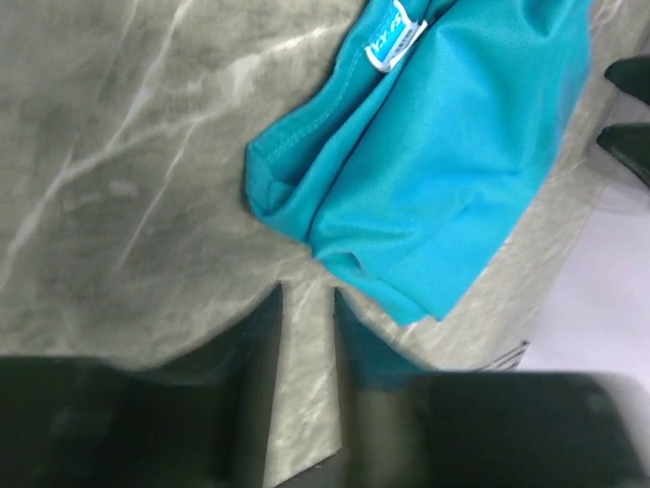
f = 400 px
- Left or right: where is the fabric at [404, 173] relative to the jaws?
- right
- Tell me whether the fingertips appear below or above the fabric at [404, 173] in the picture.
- below
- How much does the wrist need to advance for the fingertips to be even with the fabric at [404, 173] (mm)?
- 55 millimetres
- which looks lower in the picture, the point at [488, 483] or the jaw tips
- the point at [488, 483]
